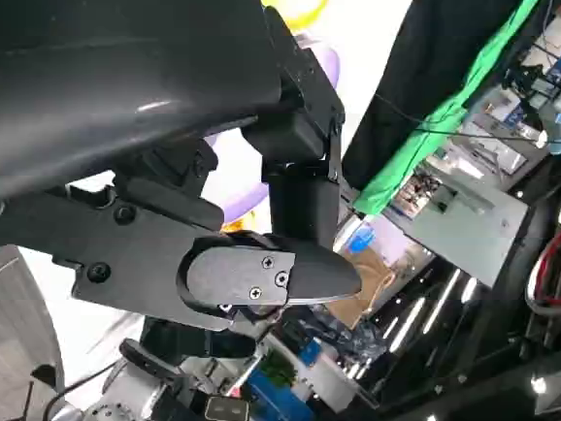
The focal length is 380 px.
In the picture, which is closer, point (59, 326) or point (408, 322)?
point (59, 326)

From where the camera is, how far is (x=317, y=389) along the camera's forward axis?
5.555 meters

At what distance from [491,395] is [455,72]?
3.335 m

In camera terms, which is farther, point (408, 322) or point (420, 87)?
point (408, 322)

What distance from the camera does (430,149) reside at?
1.119 metres

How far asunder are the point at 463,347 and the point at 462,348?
6.3 centimetres

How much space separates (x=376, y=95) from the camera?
0.878 metres

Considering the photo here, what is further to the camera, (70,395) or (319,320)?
(319,320)

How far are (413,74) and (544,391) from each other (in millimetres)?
3032

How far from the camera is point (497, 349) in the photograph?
3.682 m

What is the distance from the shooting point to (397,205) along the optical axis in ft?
17.480

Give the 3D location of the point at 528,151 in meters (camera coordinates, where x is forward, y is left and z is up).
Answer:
(5.167, -3.425, 0.816)

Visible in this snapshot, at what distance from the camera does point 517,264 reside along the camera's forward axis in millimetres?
4416

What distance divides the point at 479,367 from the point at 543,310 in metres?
0.821

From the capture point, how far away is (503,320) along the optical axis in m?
3.995

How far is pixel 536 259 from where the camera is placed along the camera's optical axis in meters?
4.270

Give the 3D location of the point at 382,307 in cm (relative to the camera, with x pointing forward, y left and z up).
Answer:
(642.6, -172.6, -165.1)
